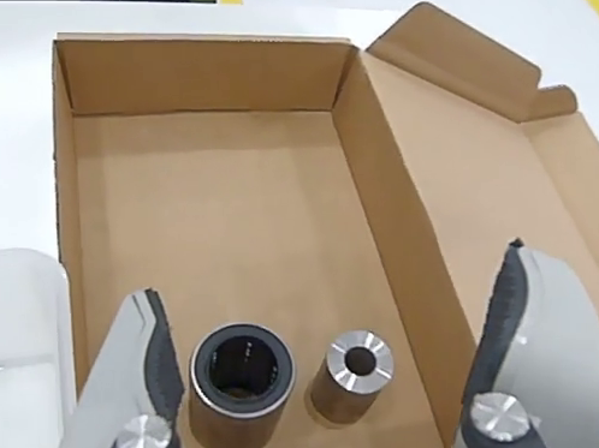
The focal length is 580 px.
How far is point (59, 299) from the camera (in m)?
0.254
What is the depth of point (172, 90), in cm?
42.8
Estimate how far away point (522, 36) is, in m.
1.790
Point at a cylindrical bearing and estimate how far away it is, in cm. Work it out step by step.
Position in the image: (356, 368)
Endpoints: (325, 357), (376, 396)
Size in pixels = sqrt((376 - 325)^2 + (396 - 357)^2) = 64 px
Physical size ≈ 3.5 cm
Distance from the camera = focal length * physical size / size in pixels = 580 * 3.5 / 64 = 31.7 cm
